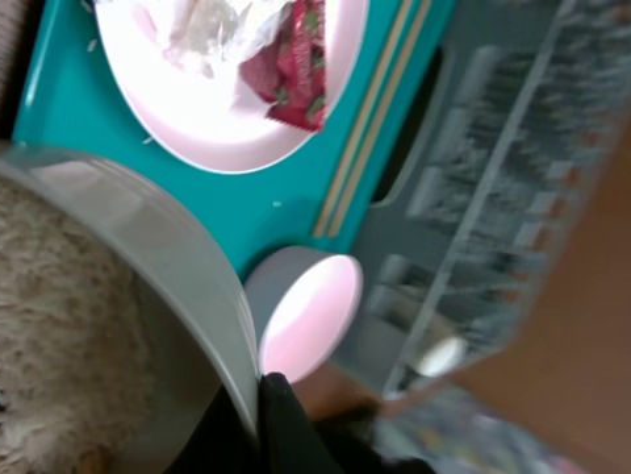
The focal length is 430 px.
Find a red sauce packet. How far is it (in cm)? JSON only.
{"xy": [283, 73], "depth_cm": 24.1}
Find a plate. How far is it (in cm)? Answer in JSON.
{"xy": [204, 119], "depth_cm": 24.6}
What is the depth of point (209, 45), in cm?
22.7
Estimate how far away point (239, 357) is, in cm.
7.9
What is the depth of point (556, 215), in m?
0.702
